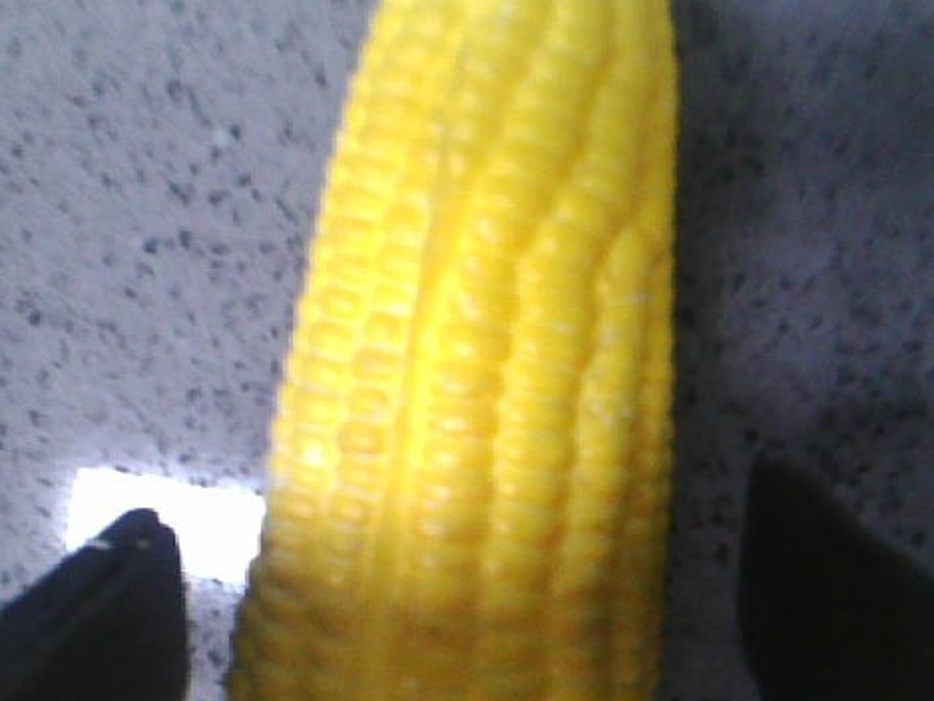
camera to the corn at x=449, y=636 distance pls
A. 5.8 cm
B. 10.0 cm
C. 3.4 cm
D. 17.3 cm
B. 10.0 cm
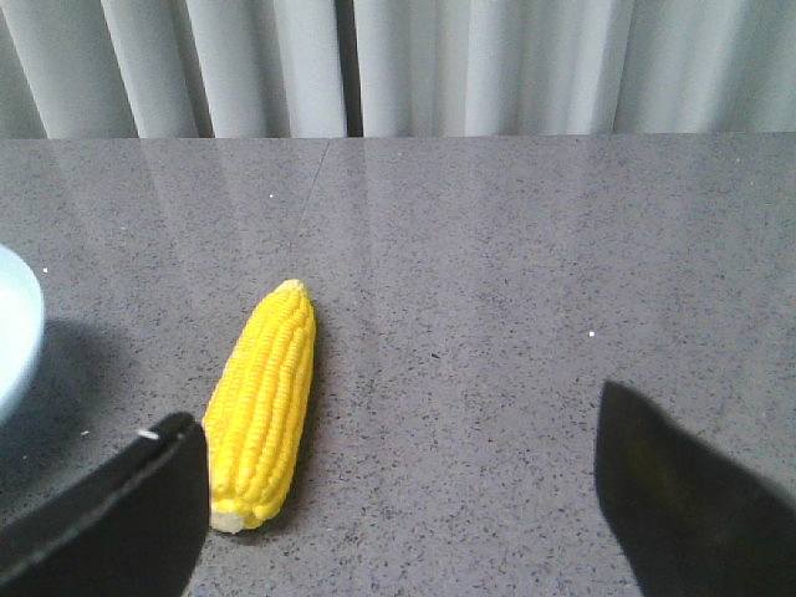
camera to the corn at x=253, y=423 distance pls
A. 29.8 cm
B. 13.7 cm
A. 29.8 cm
